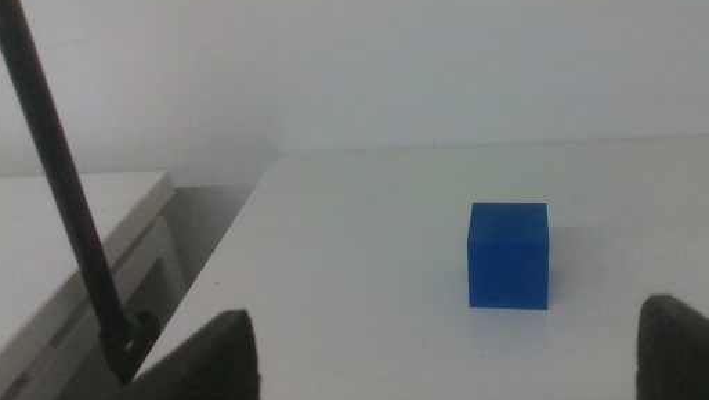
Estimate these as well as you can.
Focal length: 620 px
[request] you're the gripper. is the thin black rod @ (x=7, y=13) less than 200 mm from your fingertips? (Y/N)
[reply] N
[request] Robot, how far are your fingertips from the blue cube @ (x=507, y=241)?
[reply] 10.6 in
